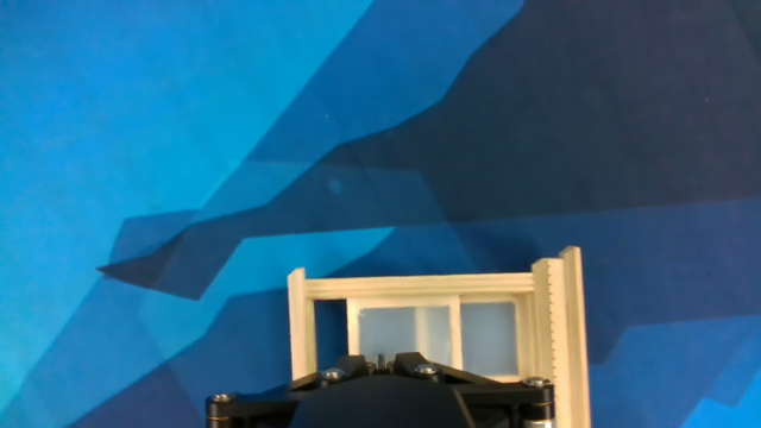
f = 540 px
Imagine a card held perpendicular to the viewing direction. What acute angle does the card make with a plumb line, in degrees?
88
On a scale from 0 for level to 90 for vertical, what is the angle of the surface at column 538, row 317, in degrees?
62
